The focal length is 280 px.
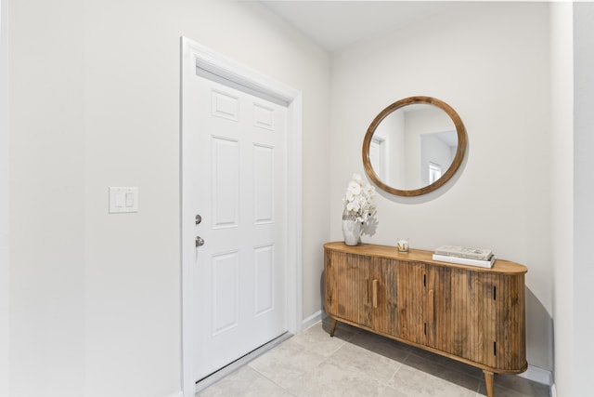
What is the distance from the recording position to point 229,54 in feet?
6.01

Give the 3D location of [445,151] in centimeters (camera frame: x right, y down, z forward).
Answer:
(110, -35, 207)

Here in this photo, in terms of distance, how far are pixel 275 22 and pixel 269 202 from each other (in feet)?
4.57

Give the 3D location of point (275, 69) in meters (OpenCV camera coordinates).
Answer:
(-0.17, -1.01, 2.17)

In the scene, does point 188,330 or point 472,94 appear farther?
point 472,94

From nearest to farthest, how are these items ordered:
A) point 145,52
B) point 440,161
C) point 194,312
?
point 145,52, point 194,312, point 440,161

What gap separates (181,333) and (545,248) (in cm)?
222

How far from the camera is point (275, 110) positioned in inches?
89.0

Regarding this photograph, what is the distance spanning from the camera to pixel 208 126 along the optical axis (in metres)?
1.80

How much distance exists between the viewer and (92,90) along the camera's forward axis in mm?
1258

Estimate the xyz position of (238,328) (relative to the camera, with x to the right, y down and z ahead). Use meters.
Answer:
(-0.42, 0.94, 2.00)

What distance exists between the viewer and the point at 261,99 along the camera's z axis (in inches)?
84.9

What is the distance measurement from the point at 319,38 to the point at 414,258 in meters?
2.01

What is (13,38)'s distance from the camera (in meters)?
1.05

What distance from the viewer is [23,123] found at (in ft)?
3.55

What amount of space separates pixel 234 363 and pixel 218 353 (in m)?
0.16

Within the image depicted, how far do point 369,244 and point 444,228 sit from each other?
61 centimetres

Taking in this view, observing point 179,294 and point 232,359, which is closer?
point 179,294

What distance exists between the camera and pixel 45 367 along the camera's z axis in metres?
1.14

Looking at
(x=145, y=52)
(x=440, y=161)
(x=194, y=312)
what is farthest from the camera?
(x=440, y=161)

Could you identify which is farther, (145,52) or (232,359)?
(232,359)

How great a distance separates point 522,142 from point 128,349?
2566 millimetres

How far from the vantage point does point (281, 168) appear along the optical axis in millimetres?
2312
